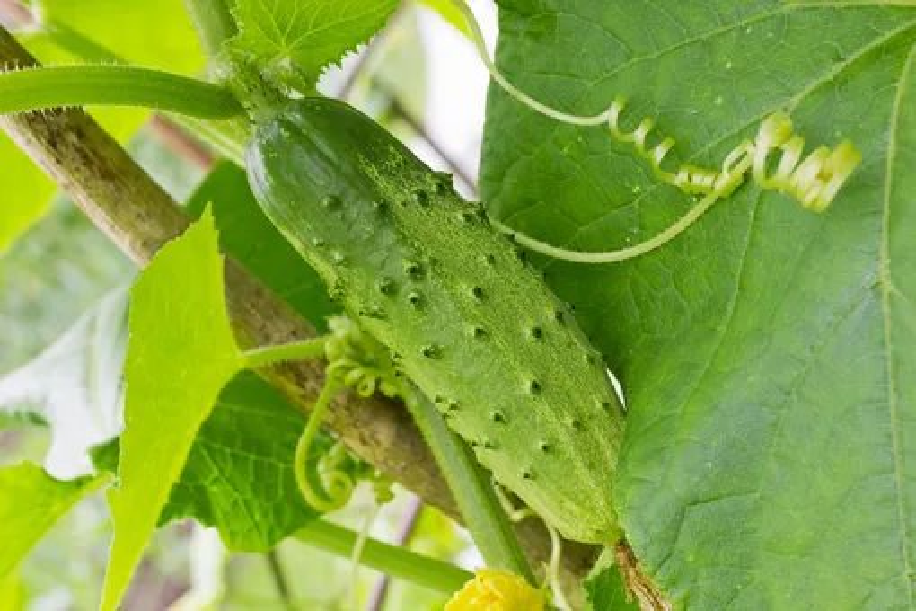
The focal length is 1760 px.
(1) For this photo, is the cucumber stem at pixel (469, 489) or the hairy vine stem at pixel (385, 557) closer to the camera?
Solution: The cucumber stem.
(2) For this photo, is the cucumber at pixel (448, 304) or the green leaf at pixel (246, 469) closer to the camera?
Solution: The cucumber.
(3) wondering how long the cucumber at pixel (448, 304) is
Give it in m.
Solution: 0.097 m.
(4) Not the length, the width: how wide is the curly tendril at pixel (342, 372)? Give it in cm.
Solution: 1.6 cm.
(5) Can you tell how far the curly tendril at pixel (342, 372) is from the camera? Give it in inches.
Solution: 13.8 in.
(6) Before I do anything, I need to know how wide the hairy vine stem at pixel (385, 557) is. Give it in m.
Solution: 0.006 m.
